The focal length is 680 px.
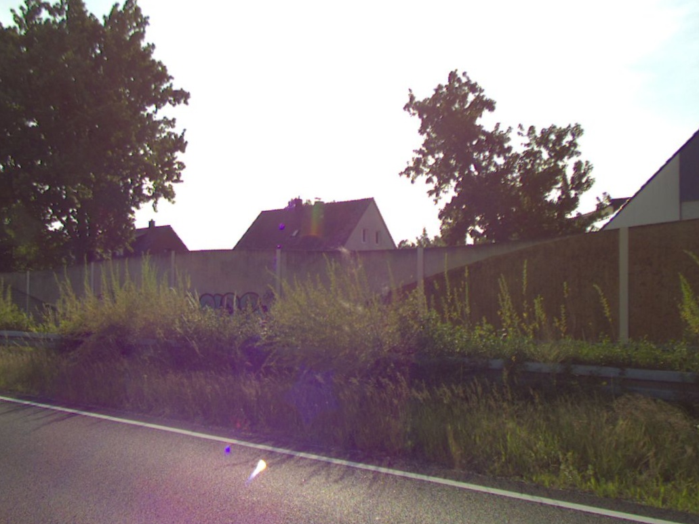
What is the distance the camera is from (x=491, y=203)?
2241 cm

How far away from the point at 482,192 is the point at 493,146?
4.90 m

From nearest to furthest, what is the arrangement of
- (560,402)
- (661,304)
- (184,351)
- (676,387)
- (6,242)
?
(676,387)
(560,402)
(184,351)
(661,304)
(6,242)

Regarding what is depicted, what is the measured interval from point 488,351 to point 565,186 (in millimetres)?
17219

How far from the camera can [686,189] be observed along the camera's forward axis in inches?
1472

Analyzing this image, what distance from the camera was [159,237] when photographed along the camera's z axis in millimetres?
66544

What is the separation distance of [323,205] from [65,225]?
22.5m

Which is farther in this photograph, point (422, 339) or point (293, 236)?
point (293, 236)

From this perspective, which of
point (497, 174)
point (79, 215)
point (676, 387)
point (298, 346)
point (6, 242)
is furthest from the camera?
point (6, 242)

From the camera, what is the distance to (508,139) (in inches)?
1089

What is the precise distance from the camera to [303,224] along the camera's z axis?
55.7 metres

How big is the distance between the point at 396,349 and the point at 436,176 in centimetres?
1766

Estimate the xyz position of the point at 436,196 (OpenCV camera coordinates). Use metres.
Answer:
(2.94, -2.17, 24.12)

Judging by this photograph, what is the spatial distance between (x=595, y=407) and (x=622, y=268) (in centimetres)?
1317

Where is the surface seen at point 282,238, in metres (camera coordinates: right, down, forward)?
(-5.56, -1.80, 55.21)

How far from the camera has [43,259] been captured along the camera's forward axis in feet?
131

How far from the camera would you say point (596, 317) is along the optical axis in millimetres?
19642

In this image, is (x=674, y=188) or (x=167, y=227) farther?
(x=167, y=227)

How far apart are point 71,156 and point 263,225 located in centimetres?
2341

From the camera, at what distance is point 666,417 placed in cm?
661

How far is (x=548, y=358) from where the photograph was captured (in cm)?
787

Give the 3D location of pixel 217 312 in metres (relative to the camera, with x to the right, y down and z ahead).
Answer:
(-2.22, 0.82, 11.13)

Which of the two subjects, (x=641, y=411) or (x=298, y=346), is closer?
(x=641, y=411)
